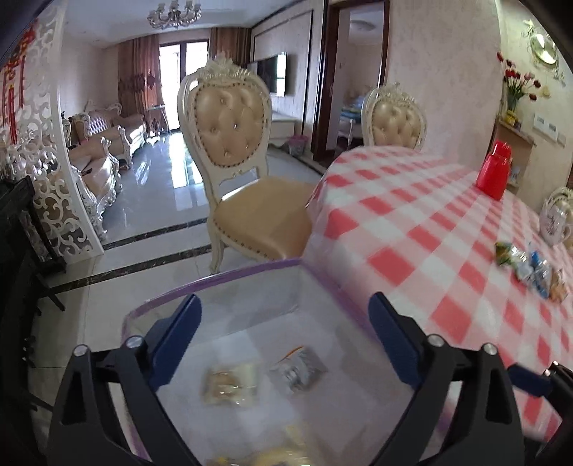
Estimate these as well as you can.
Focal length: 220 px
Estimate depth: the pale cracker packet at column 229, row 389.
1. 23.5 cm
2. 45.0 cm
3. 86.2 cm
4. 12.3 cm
1
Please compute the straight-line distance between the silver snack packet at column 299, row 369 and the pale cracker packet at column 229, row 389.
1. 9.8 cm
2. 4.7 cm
1
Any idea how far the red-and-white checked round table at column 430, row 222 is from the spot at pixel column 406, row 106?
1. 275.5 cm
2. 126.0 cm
2
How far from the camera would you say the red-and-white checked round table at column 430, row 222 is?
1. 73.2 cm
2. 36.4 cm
2
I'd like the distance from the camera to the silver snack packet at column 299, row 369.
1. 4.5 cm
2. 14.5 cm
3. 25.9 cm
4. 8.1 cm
3
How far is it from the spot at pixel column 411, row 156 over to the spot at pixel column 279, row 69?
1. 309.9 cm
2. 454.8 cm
1
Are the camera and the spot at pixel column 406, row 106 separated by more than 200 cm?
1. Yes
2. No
2
